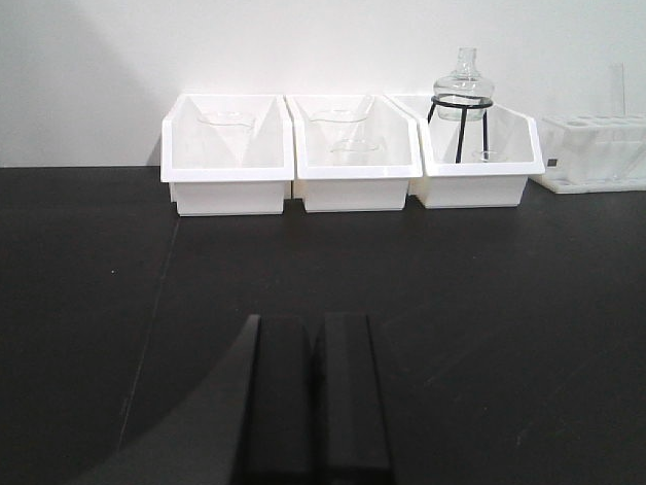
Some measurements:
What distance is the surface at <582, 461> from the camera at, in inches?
12.4 inches

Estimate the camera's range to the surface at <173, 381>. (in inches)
14.3 inches

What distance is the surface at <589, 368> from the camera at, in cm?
39.2 centimetres

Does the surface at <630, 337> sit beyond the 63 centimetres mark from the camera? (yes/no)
no

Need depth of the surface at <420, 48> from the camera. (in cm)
77.7 centimetres

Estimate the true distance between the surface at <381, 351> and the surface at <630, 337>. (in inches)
16.3 inches

